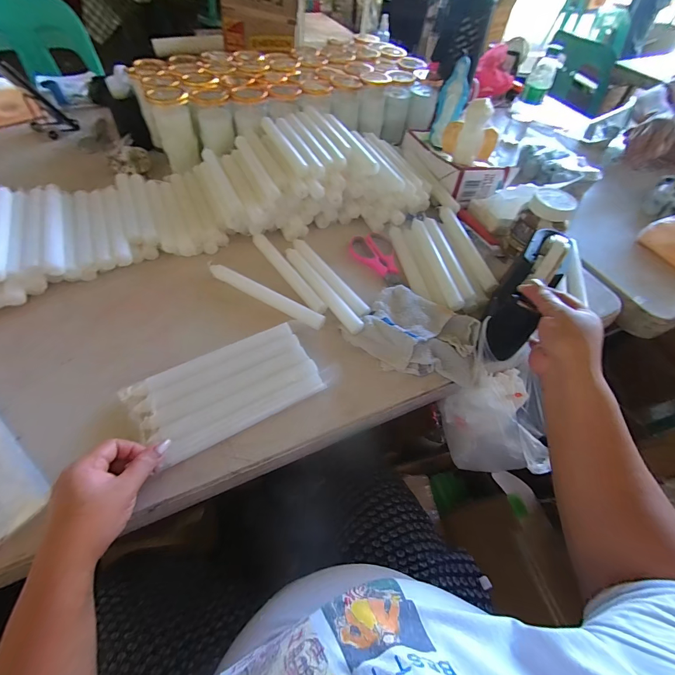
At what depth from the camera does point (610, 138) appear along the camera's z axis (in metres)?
0.944

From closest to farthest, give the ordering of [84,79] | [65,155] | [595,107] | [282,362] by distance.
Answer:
1. [282,362]
2. [65,155]
3. [84,79]
4. [595,107]

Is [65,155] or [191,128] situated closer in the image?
[191,128]

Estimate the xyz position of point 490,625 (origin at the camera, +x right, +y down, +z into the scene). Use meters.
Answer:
(0.100, 0.189, 0.214)

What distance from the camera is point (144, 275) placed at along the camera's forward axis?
50.9 centimetres

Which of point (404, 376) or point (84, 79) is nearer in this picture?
point (404, 376)

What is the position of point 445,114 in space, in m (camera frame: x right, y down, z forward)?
(0.230, -0.474, 0.691)

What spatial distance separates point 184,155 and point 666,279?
0.975m

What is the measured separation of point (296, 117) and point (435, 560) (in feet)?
2.517

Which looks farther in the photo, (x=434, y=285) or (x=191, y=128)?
(x=191, y=128)

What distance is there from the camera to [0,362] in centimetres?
40.4

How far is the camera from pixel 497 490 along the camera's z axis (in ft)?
2.526

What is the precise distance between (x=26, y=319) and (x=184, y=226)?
0.830 feet

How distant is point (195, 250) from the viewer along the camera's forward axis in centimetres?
52.6

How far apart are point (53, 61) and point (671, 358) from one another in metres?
2.509

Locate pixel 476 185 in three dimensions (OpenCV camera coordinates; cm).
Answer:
(27.3, -29.7, 64.0)

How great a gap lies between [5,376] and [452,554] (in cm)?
60.5

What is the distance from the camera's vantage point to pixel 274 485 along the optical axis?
3.004ft

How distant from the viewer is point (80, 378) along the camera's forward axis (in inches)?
15.75

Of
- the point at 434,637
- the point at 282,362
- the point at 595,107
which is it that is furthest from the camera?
the point at 595,107

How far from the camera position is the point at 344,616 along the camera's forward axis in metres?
0.219

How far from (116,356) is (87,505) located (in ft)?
0.678

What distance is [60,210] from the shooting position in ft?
1.738
